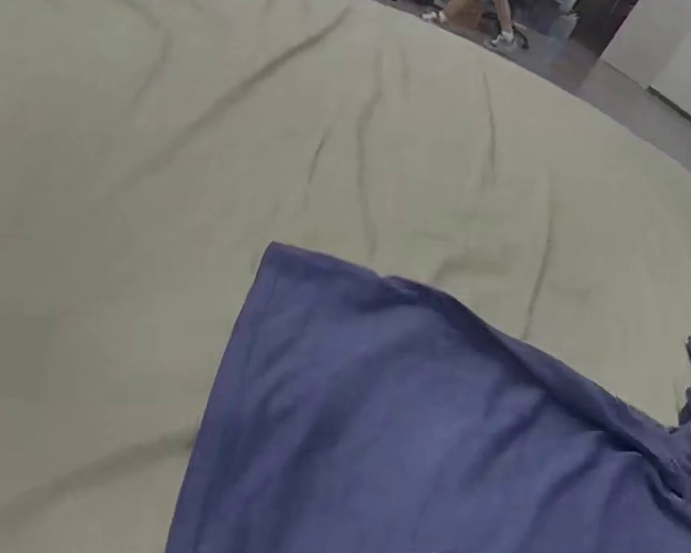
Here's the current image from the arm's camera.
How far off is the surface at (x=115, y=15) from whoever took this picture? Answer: approximately 658 mm
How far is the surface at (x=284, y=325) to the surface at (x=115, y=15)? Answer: approximately 665 mm
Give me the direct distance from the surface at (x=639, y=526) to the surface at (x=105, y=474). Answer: approximately 402 mm
